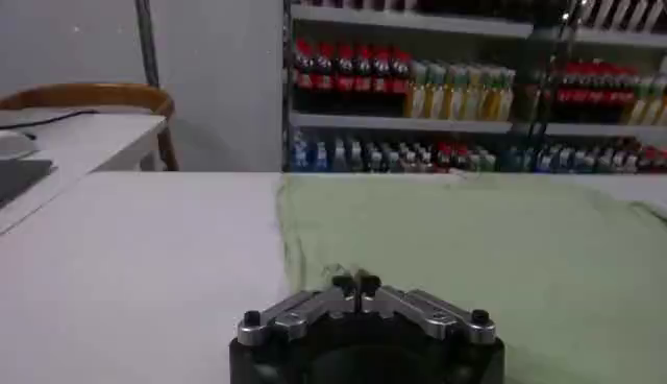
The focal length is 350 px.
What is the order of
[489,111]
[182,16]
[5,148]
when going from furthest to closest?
[182,16], [489,111], [5,148]

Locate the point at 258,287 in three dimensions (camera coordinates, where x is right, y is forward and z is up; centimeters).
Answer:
(-7.2, 32.8, -8.7)

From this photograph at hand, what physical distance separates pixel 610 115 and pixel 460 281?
1.606 metres

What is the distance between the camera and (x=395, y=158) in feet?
4.543

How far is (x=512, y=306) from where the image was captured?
0.324 meters

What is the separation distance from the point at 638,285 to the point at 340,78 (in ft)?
3.483

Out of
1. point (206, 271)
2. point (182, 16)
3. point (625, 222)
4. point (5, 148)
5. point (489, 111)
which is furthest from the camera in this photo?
point (182, 16)

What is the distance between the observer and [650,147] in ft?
5.487

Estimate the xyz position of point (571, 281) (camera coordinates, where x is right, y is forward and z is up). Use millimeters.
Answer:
(254, 365, -91)

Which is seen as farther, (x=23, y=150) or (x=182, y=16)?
(x=182, y=16)

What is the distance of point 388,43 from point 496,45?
1.557ft

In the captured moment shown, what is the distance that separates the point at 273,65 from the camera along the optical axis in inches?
66.81

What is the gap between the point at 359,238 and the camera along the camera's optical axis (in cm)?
41.7

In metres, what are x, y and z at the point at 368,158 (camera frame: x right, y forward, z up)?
(0.138, 1.405, 0.156)

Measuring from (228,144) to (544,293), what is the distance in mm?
1743

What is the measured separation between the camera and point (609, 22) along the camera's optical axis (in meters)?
1.338

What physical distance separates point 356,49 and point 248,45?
63.3 cm

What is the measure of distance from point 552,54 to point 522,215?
101.4 cm

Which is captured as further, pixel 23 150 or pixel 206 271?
pixel 23 150

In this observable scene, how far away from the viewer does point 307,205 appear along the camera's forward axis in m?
0.483

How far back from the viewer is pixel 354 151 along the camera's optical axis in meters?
1.361

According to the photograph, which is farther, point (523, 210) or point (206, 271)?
point (523, 210)

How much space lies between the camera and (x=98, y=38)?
62.13 inches
